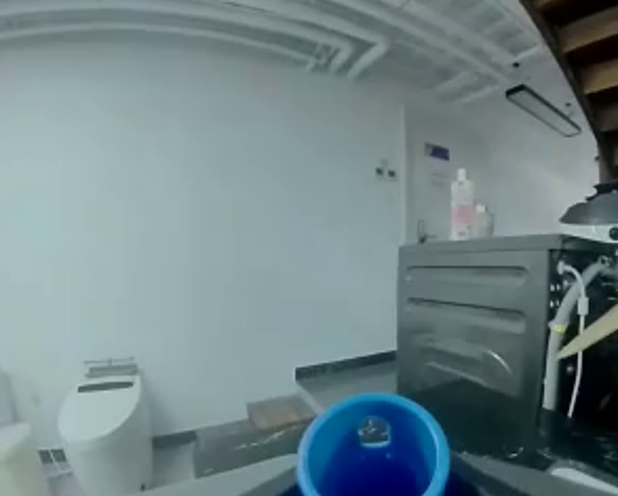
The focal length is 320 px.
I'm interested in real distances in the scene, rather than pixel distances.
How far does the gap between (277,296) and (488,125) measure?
8.758 feet

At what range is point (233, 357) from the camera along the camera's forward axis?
1965 mm

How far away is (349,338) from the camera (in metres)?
2.265

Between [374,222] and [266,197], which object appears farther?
[374,222]

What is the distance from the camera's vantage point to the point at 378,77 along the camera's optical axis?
2.431 m

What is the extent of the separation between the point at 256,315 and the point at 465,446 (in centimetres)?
180.5

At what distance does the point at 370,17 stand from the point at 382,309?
2.030m

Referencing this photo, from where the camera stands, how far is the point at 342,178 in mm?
2288

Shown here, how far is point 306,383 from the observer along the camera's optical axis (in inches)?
81.48

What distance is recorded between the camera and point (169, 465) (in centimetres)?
154.8

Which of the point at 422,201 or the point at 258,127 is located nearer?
the point at 258,127

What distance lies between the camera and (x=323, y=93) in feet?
7.412

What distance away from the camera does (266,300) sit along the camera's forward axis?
6.773 feet

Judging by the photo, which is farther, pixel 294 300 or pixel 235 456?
pixel 294 300

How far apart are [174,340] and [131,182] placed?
36.88 inches

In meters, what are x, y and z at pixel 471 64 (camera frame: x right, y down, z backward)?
(1.126, -1.416, -2.057)

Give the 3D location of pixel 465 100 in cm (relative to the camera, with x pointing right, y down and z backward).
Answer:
(135.7, -140.6, -261.9)
